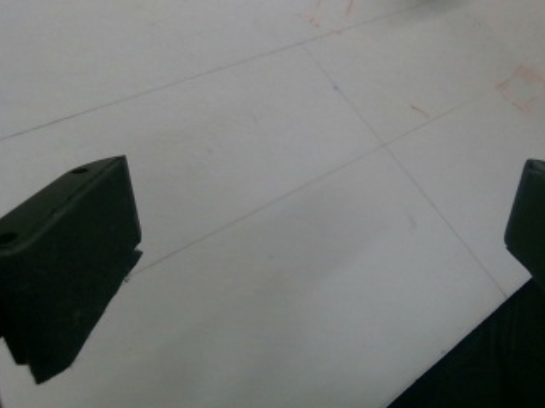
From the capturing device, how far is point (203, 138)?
20.5cm

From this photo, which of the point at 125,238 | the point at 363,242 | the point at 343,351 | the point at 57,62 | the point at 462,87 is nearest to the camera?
the point at 125,238

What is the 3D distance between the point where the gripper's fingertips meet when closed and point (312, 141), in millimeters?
112

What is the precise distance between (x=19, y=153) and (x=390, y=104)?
20.8 centimetres

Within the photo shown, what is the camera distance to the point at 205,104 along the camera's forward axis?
0.707ft

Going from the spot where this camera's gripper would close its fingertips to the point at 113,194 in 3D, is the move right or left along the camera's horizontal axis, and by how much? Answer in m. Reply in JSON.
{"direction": "left", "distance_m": 0.046}

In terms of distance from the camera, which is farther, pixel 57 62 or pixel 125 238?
pixel 57 62

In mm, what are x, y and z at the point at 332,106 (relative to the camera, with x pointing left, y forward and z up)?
(-38, 227, 61)

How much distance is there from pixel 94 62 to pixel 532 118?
288 mm

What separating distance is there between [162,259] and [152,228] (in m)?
0.016

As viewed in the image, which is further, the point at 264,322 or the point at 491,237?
the point at 491,237

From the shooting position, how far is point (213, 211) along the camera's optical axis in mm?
187

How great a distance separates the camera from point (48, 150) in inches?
7.48

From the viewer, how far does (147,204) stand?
0.184 m

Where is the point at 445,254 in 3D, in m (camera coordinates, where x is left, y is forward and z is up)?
(-0.094, 0.193, -0.027)

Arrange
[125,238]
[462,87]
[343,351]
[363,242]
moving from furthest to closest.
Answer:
1. [462,87]
2. [363,242]
3. [343,351]
4. [125,238]

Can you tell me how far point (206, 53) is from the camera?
0.233 meters

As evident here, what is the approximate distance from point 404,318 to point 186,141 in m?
0.145

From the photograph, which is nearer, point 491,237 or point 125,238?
point 125,238

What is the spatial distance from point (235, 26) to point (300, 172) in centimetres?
11.7

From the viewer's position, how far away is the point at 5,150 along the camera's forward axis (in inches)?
7.36

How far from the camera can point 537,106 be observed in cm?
25.4

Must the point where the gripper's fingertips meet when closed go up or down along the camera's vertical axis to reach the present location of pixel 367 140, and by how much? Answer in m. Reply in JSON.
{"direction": "up", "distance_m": 0.034}

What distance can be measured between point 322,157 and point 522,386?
15.2cm

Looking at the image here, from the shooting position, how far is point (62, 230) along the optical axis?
2.52 inches

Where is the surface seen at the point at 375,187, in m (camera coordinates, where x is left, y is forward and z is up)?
(-0.058, 0.206, 0.009)

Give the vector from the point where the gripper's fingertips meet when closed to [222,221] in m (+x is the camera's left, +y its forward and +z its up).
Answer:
(0.037, 0.078, -0.013)
